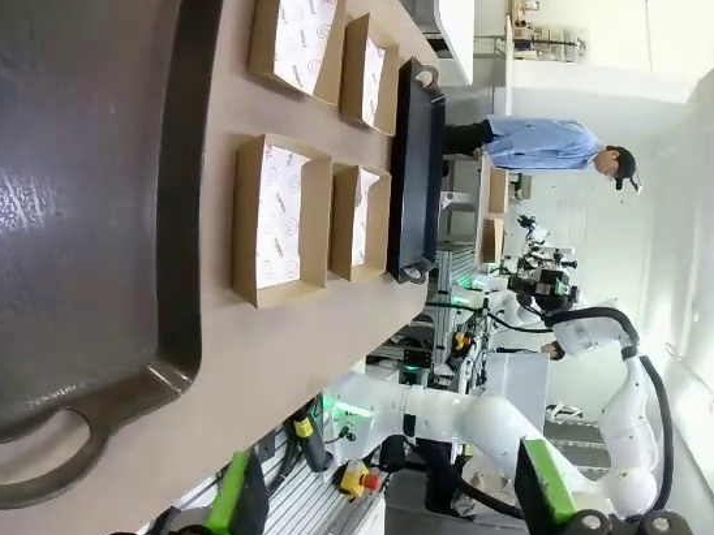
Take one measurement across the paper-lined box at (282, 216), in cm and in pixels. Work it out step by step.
Physical size ≈ 15.6 cm
Opposite edges: (278, 303), (286, 137)
Size in the image = √((286 - 278)² + (303 - 137)²) = 166 px
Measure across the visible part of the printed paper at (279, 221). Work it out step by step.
Physical size ≈ 13.0 cm
Opposite edges: (275, 284), (285, 150)
Size in the image = √((285 - 275)² + (284 - 150)²) = 134 px
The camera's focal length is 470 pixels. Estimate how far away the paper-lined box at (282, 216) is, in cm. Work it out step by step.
Depth = focal length × physical size / size in the image = 470 × 15.6 / 166 = 44.2 cm
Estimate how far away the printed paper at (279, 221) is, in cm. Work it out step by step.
Depth = focal length × physical size / size in the image = 470 × 13.0 / 134 = 45.6 cm
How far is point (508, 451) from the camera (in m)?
0.905
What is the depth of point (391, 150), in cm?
76.9
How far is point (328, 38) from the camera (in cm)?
45.8
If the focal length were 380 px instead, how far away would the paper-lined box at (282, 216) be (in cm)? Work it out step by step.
Depth = focal length × physical size / size in the image = 380 × 15.6 / 166 = 35.7 cm
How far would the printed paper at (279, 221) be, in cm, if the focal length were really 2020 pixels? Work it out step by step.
Depth = focal length × physical size / size in the image = 2020 × 13.0 / 134 = 196.0 cm
